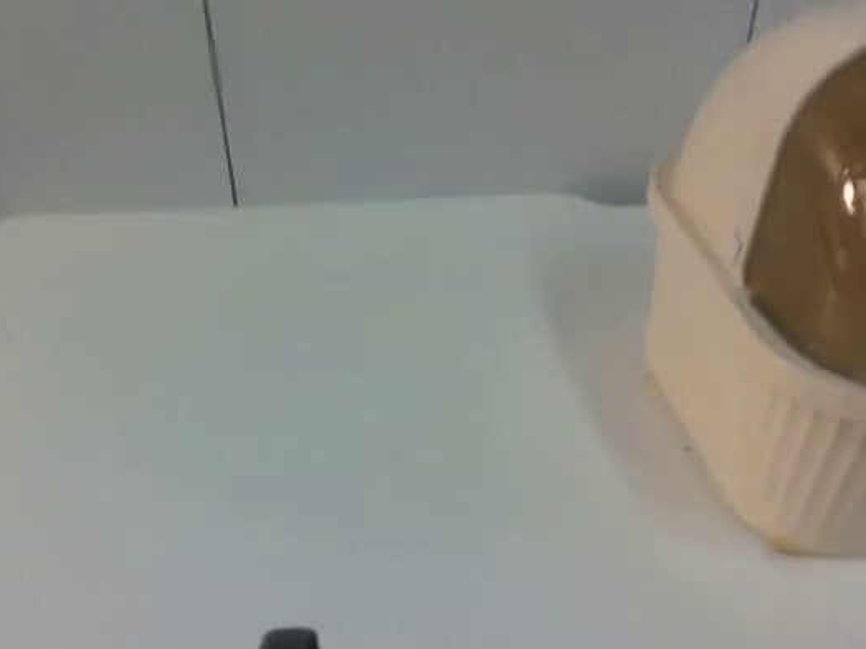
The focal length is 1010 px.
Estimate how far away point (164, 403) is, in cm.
66.4
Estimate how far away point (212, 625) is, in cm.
52.4
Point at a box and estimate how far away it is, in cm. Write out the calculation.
Pixel: (759, 415)
Edge pixels: (755, 43), (755, 529)
Apparent span = 529 − 43 = 486 px
True span ≈ 25.4 cm
Depth = focal length × true span / apparent span = 1010 × 25.4 / 486 = 52.8 cm
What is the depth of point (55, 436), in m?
0.64
